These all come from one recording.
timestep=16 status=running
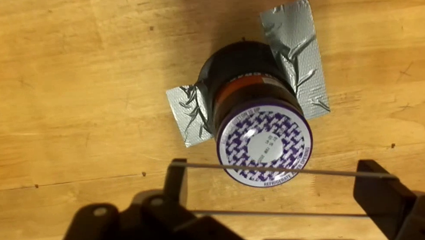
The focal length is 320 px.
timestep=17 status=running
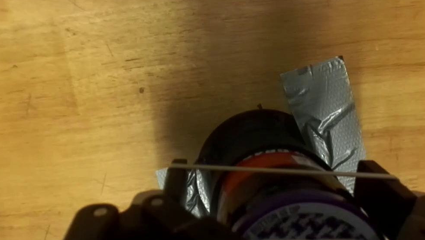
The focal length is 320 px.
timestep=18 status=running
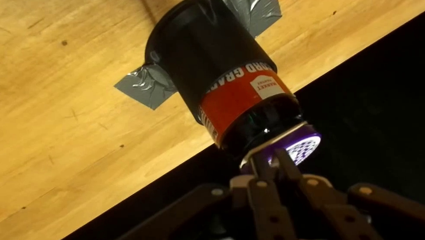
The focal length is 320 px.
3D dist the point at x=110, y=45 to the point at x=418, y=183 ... 80.8 centimetres
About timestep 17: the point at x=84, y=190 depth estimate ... 26.3 centimetres
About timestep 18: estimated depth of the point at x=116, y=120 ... 32.5 centimetres
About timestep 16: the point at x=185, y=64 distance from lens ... 33.3 centimetres
